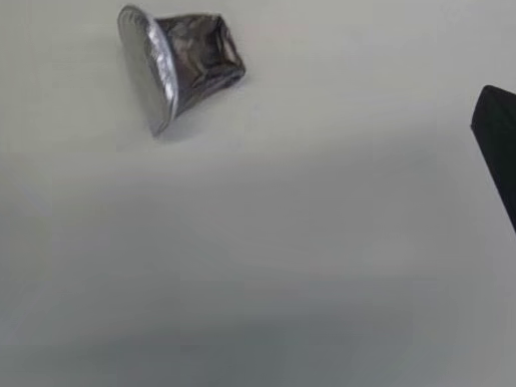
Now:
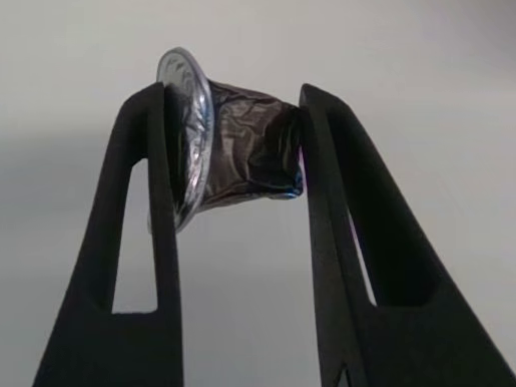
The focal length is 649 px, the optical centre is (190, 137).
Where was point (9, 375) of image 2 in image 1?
[177, 223]
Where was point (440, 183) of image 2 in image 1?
out of view
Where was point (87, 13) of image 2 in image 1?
out of view
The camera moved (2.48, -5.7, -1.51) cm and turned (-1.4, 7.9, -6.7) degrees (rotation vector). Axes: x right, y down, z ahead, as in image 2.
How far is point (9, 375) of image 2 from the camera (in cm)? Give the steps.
In image 1: (177, 223)
Lens distortion: small
Without the rotation = (177, 223) rotated by (1.4, -7.9, 6.7) degrees = (78, 201)
Disparity in y = 201 − 375 = -174 px
Pixels from centre = 201 − 137 = 64 px
Depth = (focal length × move down − pixels from centre × move ahead) ÷ disparity = (649 × (-5.7) − 64 × (-1.51)) ÷ (-174) = (-3699.3 − (-96.64)) ÷ (-174) = -3602.66 ÷ (-174) = 20.7 cm
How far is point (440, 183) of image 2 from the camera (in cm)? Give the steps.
In image 1: out of view, so can't triangulate
Estimated depth ≈ 20.5 cm
